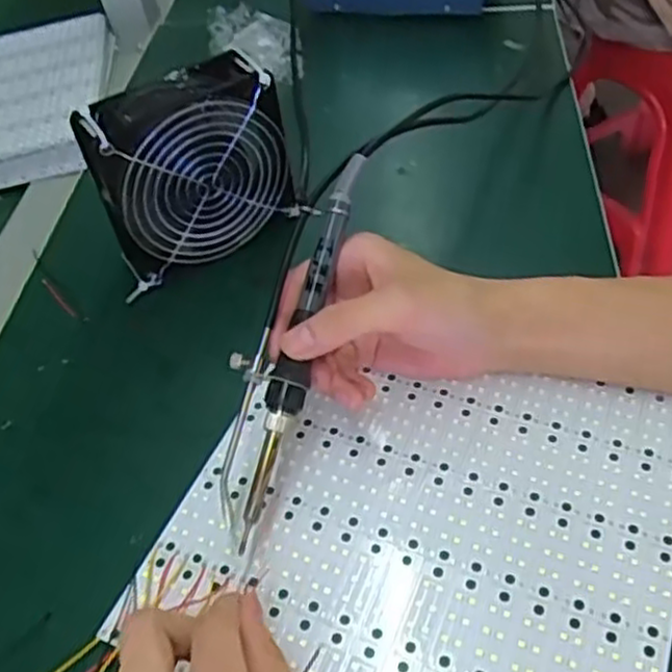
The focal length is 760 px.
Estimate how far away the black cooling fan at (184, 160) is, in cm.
48.9
